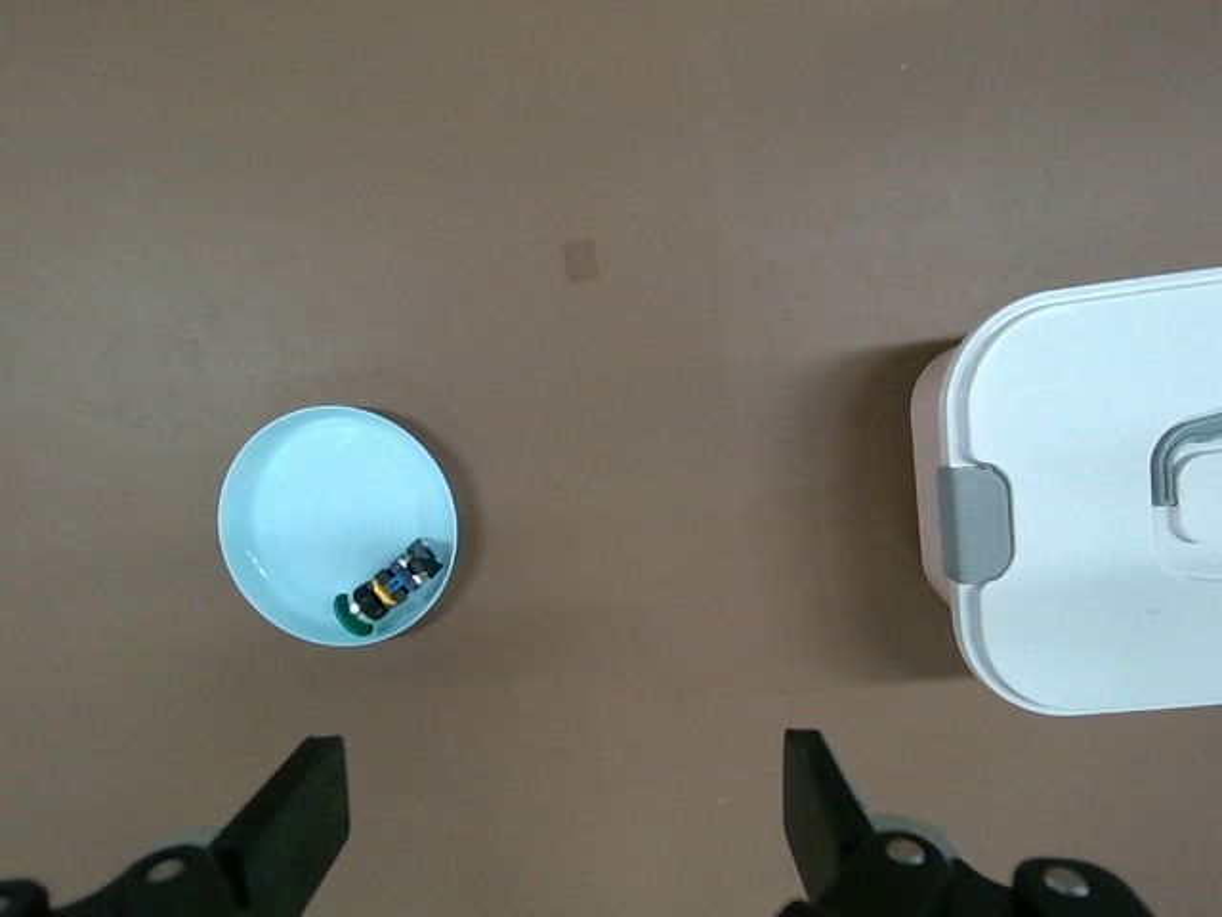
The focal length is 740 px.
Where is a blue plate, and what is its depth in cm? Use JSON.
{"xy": [333, 488], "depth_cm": 57.1}
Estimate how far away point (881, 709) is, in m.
0.57
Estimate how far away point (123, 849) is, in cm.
62.0
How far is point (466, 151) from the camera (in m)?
0.54
